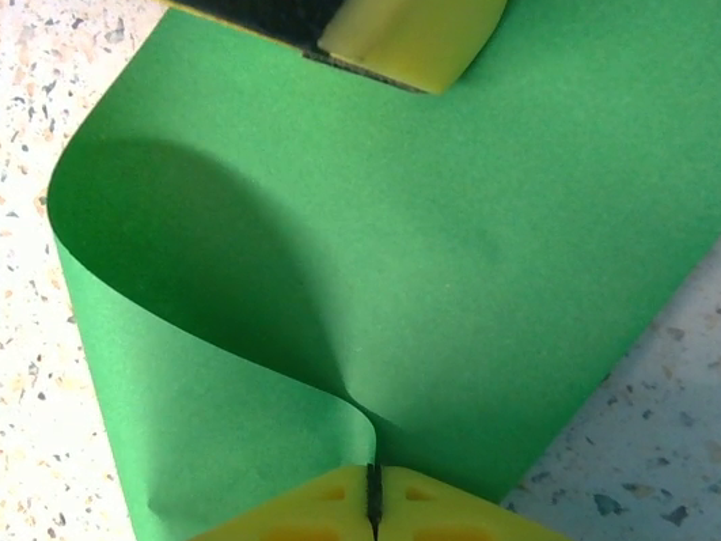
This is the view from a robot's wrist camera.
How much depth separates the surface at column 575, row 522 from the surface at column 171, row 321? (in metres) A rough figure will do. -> 0.02
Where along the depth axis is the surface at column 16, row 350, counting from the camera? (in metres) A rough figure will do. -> 0.12
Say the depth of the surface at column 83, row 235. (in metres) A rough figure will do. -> 0.11
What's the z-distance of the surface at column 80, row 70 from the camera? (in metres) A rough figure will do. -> 0.11
